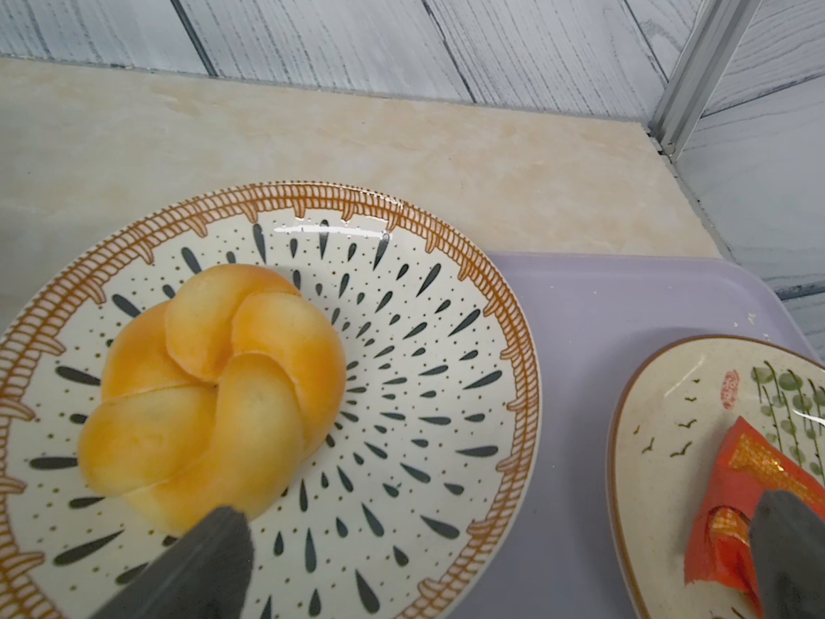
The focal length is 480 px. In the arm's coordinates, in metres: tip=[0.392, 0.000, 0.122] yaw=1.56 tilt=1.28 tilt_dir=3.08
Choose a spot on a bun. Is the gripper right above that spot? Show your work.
Bun: at (213, 390)
Where the gripper would land: (437, 607)
Gap right in the image ≈ -0.085 m
Gap up in the image ≈ 0.056 m
Image right, in the arm's axes = (cos(yaw), sin(yaw)) = (cos(1.56), sin(1.56)) = (0.011, 1.000)
Image up, in the arm's axes = (-sin(yaw), cos(yaw)) = (-1.000, 0.011)
Move = gap right * image right + gap up * image up = -0.085 * (0.011, 1.000) + 0.056 * (-1.000, 0.011) = (-0.057, -0.084) m
Target = tip + move = (0.392, 0.000) + (-0.057, -0.084) = (0.335, -0.084) m
Distance to move = sqrt((-0.057)^2 + (-0.084)^2) = 0.102 m
Lined up (within 0.02 m)? 0.102 >= 0.02, so no
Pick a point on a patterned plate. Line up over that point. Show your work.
Patterned plate: at (436, 346)
Where the gripper would land: (437, 607)
Gap right in the image ≈ -0.005 m
Gap up in the image ≈ 0.101 m
Image right, in the arm's axes = (cos(yaw), sin(yaw)) = (cos(1.56), sin(1.56)) = (0.011, 1.000)
Image up, in the arm's axes = (-sin(yaw), cos(yaw)) = (-1.000, 0.011)
Move = gap right * image right + gap up * image up = -0.005 * (0.011, 1.000) + 0.101 * (-1.000, 0.011) = (-0.101, -0.004) m
Target = tip + move = (0.392, 0.000) + (-0.101, -0.004) = (0.291, -0.004) m
Distance to move = sqrt((-0.101)^2 + (-0.004)^2) = 0.101 m
Lined up already (within 0.02 m)? 0.101 >= 0.02, so no
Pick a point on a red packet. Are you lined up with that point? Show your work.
Red packet: at (730, 496)
Where the gripper would land: (437, 607)
Gap right in the image ≈ 0.120 m
Gap up in the image ≈ 0.042 m
Image right, in the arm's axes = (cos(yaw), sin(yaw)) = (cos(1.56), sin(1.56)) = (0.011, 1.000)
Image up, in the arm's axes = (-sin(yaw), cos(yaw)) = (-1.000, 0.011)
Move = gap right * image right + gap up * image up = 0.120 * (0.011, 1.000) + 0.042 * (-1.000, 0.011) = (-0.041, 0.120) m
Target = tip + move = (0.392, 0.000) + (-0.041, 0.120) = (0.351, 0.120) m
Distance to move = sqrt((-0.041)^2 + 0.120^2) = 0.127 m
Lined up (within 0.02 m)? 0.127 >= 0.02, so no
